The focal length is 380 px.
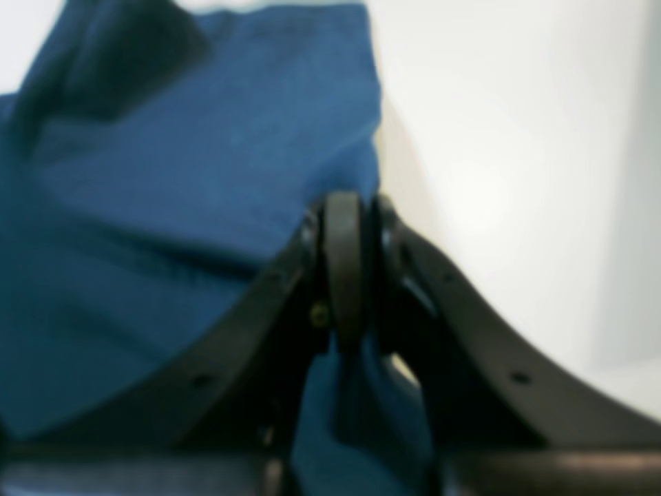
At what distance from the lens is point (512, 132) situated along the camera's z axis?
183 mm

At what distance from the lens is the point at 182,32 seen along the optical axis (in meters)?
0.169

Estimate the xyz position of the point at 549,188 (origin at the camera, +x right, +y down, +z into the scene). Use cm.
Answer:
(10.8, -3.0, 17.7)

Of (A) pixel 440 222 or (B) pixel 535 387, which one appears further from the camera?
(A) pixel 440 222

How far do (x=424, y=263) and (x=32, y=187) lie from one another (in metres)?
0.163

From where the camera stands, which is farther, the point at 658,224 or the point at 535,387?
the point at 658,224

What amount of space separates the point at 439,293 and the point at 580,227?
0.464 feet

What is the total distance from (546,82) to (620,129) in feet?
0.152

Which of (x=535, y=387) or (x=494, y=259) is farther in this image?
(x=494, y=259)

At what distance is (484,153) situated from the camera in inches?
7.09

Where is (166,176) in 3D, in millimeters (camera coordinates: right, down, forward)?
(-67, -30, 163)

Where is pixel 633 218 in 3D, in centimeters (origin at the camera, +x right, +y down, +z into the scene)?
(15.2, -1.5, 17.5)

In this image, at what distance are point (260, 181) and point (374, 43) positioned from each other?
0.098 metres

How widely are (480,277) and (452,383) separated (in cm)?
11.0

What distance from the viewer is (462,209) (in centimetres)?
17.4

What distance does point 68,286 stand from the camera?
0.162 metres

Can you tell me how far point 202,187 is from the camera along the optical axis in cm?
16.2

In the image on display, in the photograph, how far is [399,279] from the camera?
0.086 m

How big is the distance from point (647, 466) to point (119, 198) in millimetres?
178

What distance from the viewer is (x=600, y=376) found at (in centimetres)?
15.8

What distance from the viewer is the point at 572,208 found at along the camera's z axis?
0.575 feet
